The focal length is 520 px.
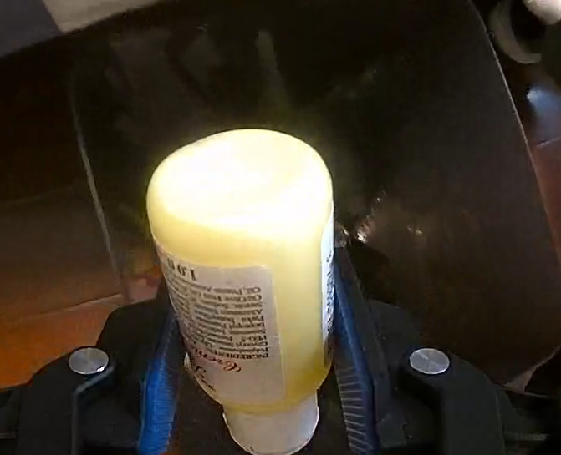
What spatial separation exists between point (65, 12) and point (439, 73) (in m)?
0.206

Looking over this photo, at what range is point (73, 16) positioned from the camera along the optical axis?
6.71 inches

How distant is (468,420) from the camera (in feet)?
0.214

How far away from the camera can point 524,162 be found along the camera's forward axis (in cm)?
24.4

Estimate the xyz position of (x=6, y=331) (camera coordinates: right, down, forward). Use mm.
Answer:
(-212, 90, 360)

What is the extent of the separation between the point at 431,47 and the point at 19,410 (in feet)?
0.899

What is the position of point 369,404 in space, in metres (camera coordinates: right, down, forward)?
(0.013, 0.027, 0.074)

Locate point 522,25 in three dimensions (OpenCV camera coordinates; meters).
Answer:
(0.260, -0.203, 0.471)

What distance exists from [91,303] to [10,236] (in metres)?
0.082

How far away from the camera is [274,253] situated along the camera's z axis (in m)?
0.068

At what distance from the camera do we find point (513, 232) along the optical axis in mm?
261

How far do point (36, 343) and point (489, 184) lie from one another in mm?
340

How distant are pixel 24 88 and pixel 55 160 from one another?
0.069 m

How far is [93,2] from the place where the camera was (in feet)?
0.544

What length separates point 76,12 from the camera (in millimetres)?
168

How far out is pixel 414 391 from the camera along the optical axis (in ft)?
0.245

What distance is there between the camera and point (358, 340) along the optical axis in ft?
0.281

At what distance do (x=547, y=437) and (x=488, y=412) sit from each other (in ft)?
0.040
